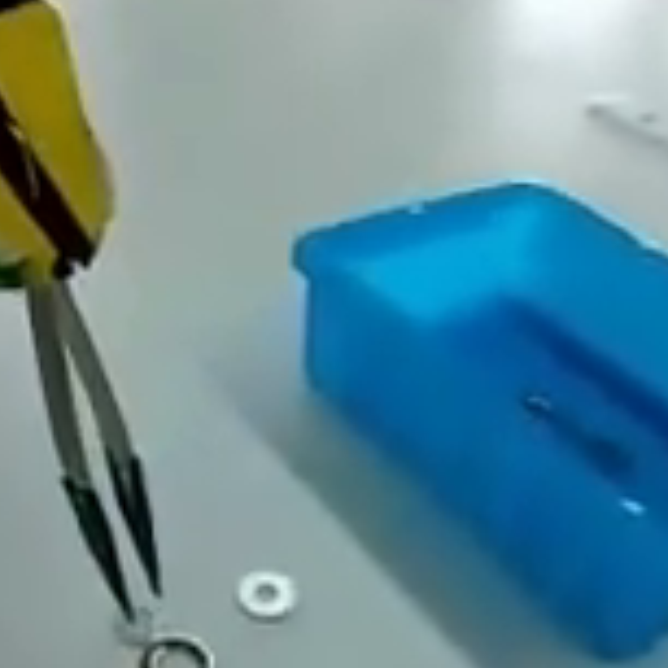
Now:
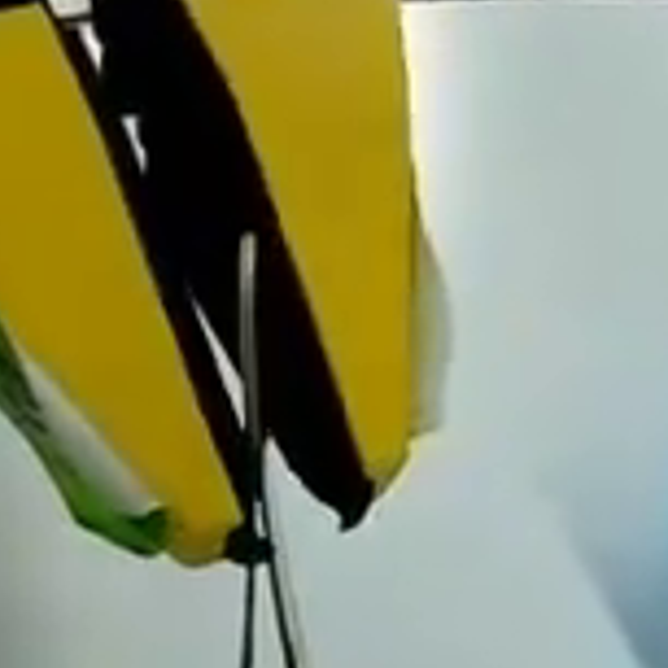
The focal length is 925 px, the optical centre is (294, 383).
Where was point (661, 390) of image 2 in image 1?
[275, 285]
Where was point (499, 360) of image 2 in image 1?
[158, 286]
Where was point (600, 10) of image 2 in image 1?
out of view
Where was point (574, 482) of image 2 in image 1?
[224, 362]
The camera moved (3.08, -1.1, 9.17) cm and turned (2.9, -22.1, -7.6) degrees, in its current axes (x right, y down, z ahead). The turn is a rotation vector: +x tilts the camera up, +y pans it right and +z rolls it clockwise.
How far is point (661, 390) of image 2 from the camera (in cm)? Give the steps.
Match in image 1: (275, 285)
Lens distortion: too large to triangulate
Depth by eye ≈ 25.3 cm
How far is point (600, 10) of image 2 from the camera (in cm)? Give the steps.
Match in image 1: out of view, so can't triangulate
Depth by eye ≈ 69.7 cm
